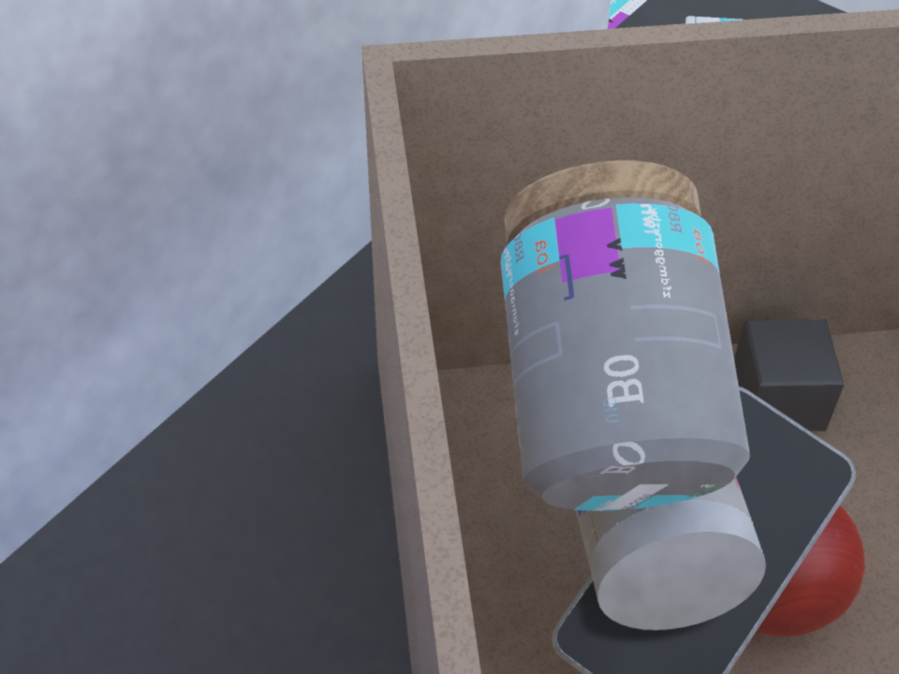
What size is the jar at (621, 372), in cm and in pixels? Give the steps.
Physical size: about 12.8 cm
Opposite edges: (589, 164), (642, 507)
Size in the image = sqrt((642 - 589)^2 + (507 - 164)^2) = 347 px
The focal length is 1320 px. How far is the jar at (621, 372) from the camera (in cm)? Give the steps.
Depth = focal length * physical size / size in the image = 1320 * 12.8 / 347 = 48.7 cm
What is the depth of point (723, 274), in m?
0.700
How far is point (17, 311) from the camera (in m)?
0.697
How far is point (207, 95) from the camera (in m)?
0.736
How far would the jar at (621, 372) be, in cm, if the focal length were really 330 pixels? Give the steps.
Depth = focal length * physical size / size in the image = 330 * 12.8 / 347 = 12.2 cm
